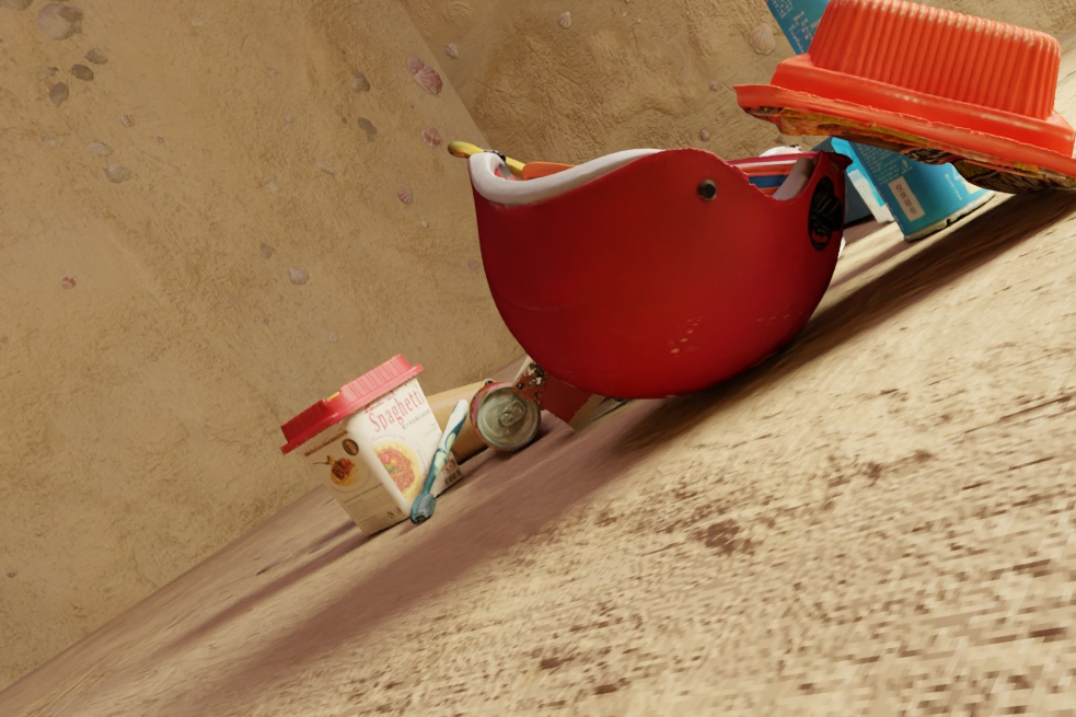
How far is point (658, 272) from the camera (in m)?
0.516
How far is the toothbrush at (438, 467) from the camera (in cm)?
85.1
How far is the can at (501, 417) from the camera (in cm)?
90.5
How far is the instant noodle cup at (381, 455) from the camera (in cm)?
88.8
